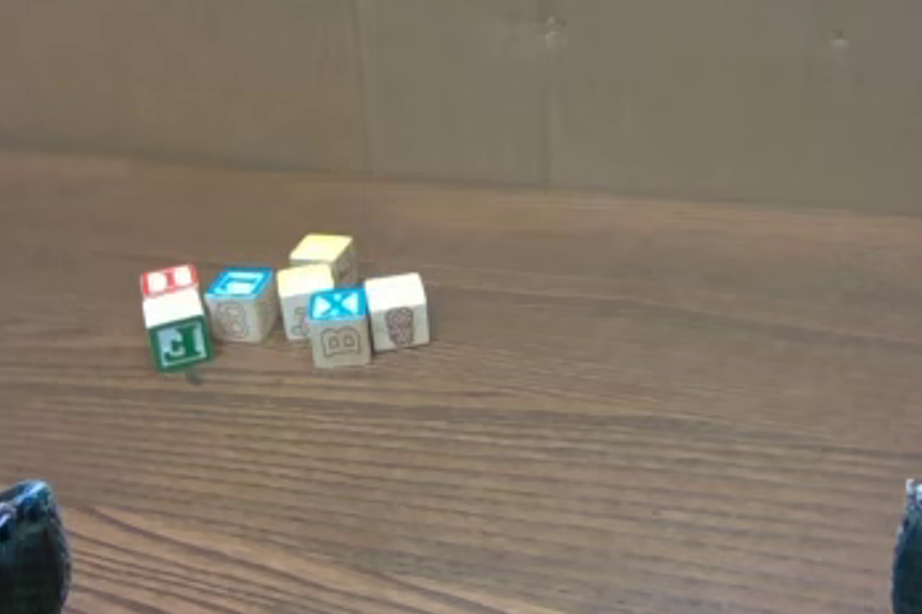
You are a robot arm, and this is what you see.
teleop check: sideways distance from claw to the blue-sided lion block at (337, 313), in mm? Answer in JSON. Count left as positive.
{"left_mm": 73}
How far does the arm still need to advance before the fingertips are even with the blue-sided lion block at (337, 313), in mm? Answer in JSON.
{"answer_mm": 315}
